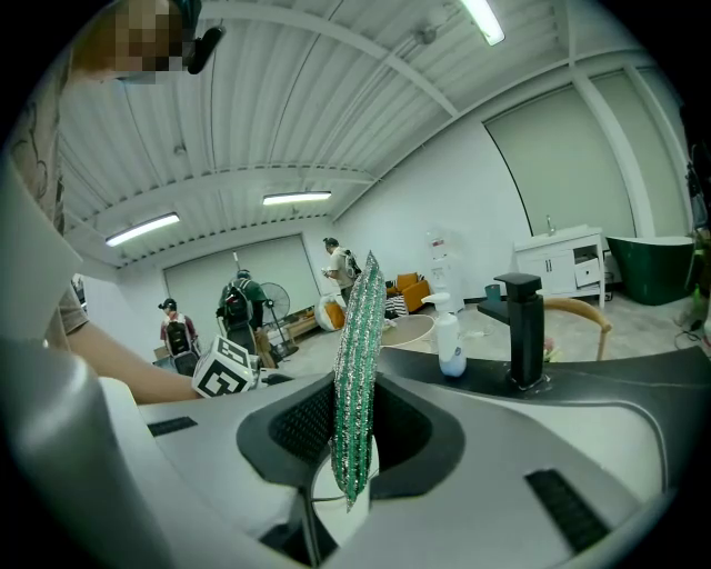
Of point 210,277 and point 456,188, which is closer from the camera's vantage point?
point 456,188

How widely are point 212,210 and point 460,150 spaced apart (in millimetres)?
4131

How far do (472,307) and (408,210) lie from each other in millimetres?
2047

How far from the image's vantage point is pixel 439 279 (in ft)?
8.120

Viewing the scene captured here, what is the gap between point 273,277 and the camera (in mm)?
3891

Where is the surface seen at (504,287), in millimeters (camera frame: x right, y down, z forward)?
(2149, -38, 1948)

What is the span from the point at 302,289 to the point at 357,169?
3088mm

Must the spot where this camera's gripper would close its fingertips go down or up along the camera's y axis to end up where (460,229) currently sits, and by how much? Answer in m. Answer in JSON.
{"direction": "up", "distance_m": 0.994}

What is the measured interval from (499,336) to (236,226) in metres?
4.881

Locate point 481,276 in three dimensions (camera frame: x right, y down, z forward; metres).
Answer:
(1.921, -0.211, 2.209)

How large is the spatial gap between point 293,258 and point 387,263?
2.387 meters

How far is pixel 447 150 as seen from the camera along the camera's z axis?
195.9cm

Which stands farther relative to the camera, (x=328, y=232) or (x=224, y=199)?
(x=328, y=232)

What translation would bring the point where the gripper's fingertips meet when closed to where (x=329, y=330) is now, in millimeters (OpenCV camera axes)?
(-594, 866, 3576)

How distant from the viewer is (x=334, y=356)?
2.430 meters

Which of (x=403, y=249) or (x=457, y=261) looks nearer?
(x=457, y=261)

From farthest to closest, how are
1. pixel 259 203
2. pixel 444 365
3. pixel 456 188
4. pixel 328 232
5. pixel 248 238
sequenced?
pixel 328 232 → pixel 248 238 → pixel 259 203 → pixel 456 188 → pixel 444 365

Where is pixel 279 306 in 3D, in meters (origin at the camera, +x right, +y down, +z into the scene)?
(-1.521, 0.324, 3.143)

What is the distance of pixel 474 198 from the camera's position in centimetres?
195.1

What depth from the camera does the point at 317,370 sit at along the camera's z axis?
2130 mm

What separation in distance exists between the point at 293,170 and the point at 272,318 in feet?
8.785

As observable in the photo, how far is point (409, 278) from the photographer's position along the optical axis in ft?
10.626

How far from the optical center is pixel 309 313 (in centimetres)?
395.8

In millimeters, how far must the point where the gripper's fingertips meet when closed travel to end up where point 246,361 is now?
209

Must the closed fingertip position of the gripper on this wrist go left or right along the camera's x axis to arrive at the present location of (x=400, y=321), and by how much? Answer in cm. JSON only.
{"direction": "right", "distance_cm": 43.9}

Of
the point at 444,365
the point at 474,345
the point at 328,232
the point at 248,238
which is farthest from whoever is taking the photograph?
the point at 328,232

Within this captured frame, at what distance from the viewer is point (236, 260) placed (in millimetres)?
3363
